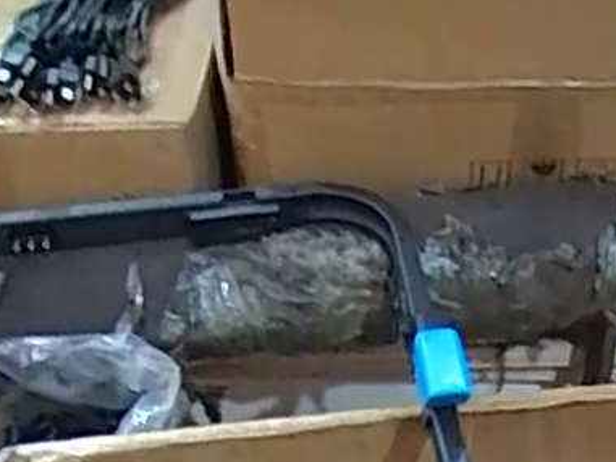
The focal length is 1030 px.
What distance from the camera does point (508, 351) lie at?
3.258ft

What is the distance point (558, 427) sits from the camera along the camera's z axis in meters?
0.704

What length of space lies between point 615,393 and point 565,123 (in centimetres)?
25.8

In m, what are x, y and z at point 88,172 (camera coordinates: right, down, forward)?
(-0.184, -0.049, 0.897)

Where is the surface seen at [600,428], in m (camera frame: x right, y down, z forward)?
(0.206, 0.140, 0.708)

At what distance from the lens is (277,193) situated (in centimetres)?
82.3

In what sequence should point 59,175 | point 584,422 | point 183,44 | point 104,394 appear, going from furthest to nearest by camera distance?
1. point 183,44
2. point 59,175
3. point 104,394
4. point 584,422

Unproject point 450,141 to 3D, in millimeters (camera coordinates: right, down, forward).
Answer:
(121, -77, 878)

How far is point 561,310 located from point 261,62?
13.34 inches

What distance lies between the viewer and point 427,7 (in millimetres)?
833

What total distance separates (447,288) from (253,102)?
22.7 cm

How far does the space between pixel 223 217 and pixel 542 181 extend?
0.270m

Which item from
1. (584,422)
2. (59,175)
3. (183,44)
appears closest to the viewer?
(584,422)

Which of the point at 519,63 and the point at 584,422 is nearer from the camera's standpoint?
the point at 584,422

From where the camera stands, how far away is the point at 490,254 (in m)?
0.800

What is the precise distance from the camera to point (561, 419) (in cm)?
69.9

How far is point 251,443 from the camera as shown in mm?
691

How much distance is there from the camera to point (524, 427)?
70.0cm

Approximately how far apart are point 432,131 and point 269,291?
7.80 inches

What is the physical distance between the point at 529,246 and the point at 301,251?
0.589ft

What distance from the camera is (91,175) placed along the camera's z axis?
0.900m

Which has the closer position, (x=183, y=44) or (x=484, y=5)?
(x=484, y=5)

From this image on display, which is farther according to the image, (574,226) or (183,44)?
(183,44)
